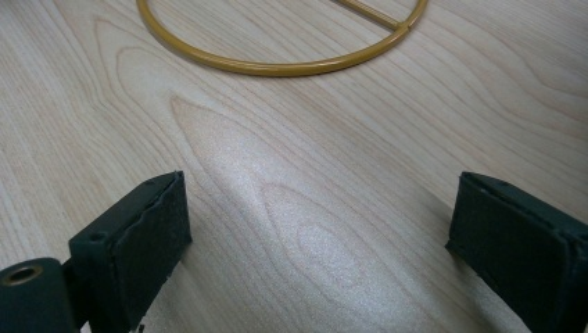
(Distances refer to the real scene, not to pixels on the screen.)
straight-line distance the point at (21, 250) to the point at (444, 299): 0.15 m
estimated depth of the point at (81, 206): 0.12 m
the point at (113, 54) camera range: 0.16 m
